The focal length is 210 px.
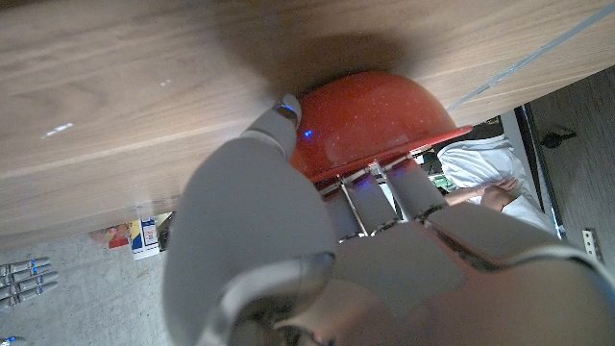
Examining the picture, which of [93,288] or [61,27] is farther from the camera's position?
[93,288]

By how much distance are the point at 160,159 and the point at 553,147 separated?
206.2cm

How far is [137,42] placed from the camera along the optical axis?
0.087 m

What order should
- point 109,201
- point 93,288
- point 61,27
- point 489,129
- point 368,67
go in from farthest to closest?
point 489,129
point 93,288
point 109,201
point 368,67
point 61,27

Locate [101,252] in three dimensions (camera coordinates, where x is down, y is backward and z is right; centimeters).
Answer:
(31.5, -106.3, -103.5)

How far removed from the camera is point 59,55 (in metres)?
0.084

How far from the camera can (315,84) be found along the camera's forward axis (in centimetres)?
15.0

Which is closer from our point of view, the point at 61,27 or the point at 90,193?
the point at 61,27

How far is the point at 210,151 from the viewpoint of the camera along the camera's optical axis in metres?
0.238

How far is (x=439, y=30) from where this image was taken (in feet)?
0.411

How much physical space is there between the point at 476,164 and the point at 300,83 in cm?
147.9

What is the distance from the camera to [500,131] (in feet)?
3.817

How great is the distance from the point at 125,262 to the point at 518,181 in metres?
2.189

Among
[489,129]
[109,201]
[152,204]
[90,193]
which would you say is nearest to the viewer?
[90,193]

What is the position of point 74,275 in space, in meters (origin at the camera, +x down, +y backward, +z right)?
(0.366, -0.924, -1.016)

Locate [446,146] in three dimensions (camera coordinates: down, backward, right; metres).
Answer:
(-0.221, -1.379, 0.893)

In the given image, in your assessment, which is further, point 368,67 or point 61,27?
point 368,67

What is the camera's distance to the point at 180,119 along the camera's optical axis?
154 mm

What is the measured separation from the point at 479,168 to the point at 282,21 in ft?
4.992

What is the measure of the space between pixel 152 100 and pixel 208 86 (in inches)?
1.34

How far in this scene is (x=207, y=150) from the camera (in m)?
0.231

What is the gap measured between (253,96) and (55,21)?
0.088 meters

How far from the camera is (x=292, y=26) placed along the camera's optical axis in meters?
0.097
